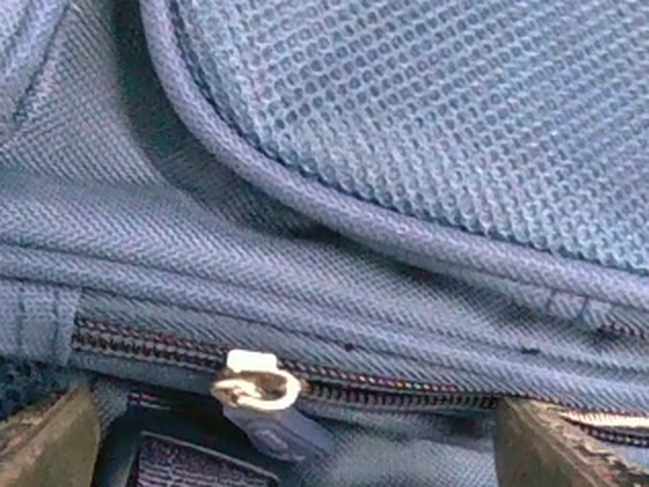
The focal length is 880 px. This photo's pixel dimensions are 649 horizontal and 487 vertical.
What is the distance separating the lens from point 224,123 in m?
0.122

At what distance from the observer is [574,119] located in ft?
0.425

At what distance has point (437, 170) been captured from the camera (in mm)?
124

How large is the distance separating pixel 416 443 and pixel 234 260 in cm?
4.9

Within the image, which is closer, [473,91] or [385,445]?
[473,91]

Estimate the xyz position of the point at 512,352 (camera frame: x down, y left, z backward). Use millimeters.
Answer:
(18, -30, -141)

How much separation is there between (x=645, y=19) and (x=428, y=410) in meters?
0.069

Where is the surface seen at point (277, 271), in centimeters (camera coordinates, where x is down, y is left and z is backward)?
(0.4, 0.7, -12.9)

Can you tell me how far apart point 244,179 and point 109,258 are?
23mm

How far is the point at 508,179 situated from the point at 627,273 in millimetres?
23

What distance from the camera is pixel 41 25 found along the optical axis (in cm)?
12.0

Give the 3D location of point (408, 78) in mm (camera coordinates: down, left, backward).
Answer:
(-23, -11, -125)

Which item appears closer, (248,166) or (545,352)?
(248,166)

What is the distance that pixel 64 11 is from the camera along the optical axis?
130 mm

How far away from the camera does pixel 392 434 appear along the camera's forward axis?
0.151 m

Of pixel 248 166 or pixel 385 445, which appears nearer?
pixel 248 166

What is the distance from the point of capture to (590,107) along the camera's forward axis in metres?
0.131

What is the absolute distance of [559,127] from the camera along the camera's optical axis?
129mm

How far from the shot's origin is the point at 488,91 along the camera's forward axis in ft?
0.416

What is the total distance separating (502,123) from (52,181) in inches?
2.61
